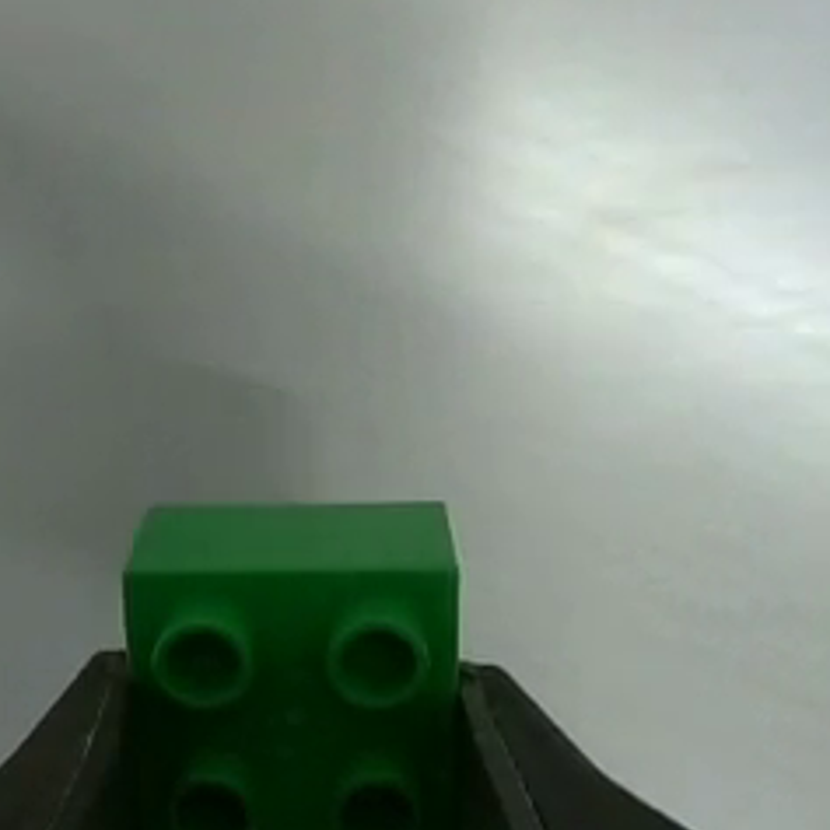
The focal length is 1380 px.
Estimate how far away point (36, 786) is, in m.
0.105
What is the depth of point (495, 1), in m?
0.166
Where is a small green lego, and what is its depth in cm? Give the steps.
Pixel: (292, 702)
Edges: (138, 707), (457, 707)
Apparent size = 457 - 138 = 319 px
Physical size ≈ 3.0 cm
Depth = focal length · physical size / apparent size = 1380 · 3.0 / 319 = 13.0 cm
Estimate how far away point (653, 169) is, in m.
0.171
